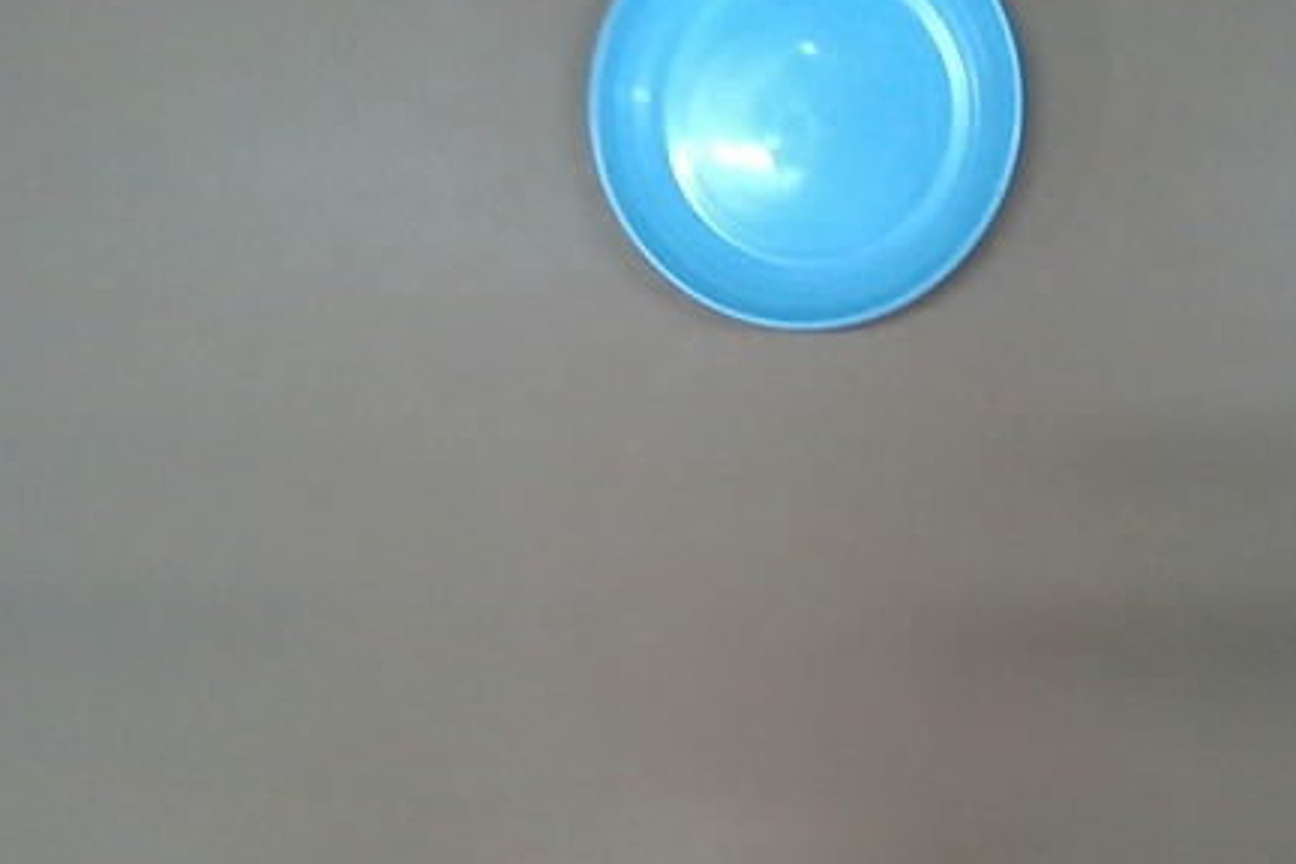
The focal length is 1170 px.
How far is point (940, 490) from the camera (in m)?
0.588
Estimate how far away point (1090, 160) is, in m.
0.554
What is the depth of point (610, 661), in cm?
61.5
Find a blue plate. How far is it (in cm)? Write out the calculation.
Location: (805, 100)
Edges: (586, 105), (1024, 105)
Apparent span = 1024 - 586 = 438 px
Real span ~ 20.2 cm
Distance from the camera = focal length * real span / apparent span = 1170 * 20.2 / 438 = 54.0 cm
